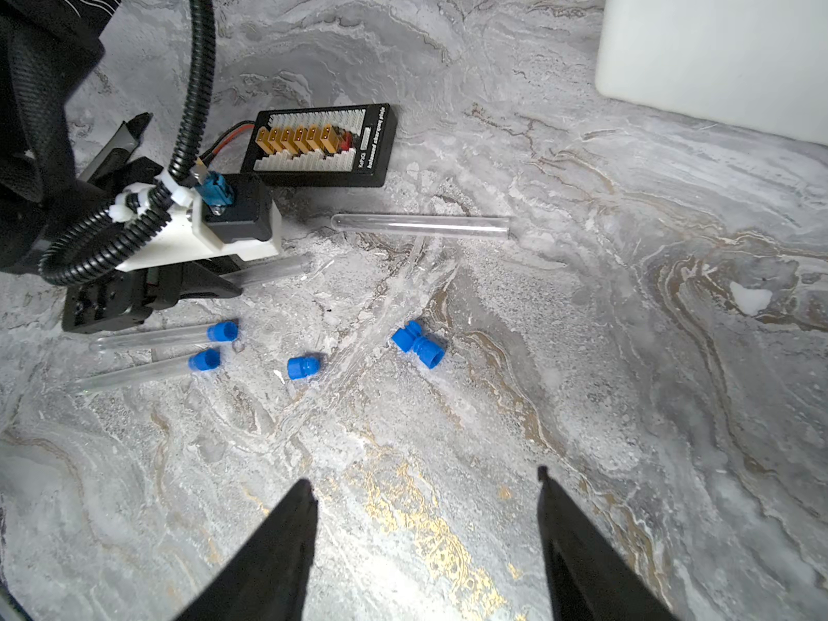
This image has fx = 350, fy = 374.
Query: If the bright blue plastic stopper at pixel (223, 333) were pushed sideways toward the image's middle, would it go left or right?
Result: Right
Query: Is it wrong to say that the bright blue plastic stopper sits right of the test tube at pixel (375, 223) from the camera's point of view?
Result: Yes
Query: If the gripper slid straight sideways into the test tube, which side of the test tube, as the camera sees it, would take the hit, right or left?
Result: Right
